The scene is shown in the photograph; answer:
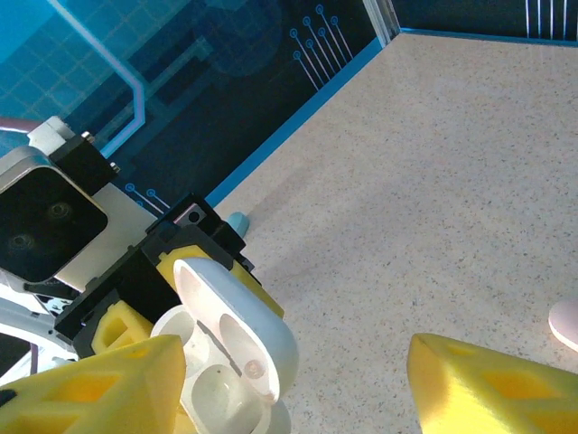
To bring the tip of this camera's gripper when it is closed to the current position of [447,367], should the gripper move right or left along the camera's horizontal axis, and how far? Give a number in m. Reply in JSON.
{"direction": "right", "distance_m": 0.030}

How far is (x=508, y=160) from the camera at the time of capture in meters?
0.44

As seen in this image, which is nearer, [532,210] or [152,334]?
[152,334]

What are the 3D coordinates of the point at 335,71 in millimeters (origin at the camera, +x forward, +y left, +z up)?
(819, -105, 345)

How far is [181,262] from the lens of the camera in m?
0.12

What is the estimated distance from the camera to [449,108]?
55.3 centimetres

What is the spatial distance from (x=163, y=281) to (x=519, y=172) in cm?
43.6

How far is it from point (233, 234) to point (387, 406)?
28.5 centimetres

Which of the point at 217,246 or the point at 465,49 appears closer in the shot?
the point at 217,246

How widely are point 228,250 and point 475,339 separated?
29.6cm

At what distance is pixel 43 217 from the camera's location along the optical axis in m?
0.14

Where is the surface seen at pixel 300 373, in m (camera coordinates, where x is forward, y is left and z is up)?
(0.428, -0.012, -0.186)

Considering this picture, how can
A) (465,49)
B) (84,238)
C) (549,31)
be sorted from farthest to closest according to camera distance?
1. (465,49)
2. (549,31)
3. (84,238)

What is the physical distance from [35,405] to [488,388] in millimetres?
78

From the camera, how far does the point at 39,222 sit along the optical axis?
0.14m

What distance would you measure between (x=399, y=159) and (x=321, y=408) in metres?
0.37

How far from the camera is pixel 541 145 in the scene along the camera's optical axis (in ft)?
1.42

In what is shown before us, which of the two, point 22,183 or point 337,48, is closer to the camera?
point 22,183

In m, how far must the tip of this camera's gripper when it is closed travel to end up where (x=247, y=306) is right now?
0.02

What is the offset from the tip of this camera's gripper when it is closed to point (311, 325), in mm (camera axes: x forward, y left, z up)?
(366, -26, -102)

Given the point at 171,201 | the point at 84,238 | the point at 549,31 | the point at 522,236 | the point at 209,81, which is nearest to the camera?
the point at 84,238

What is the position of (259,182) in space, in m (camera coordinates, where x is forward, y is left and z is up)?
(0.714, 0.062, 0.077)

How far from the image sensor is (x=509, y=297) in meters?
0.35

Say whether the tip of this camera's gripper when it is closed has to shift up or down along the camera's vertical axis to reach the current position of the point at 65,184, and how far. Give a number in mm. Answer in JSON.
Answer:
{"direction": "up", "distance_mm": 48}

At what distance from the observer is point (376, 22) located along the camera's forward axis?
0.79 metres

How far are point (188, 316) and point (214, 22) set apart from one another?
26.54 inches

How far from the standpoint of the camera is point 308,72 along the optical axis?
2.590 ft
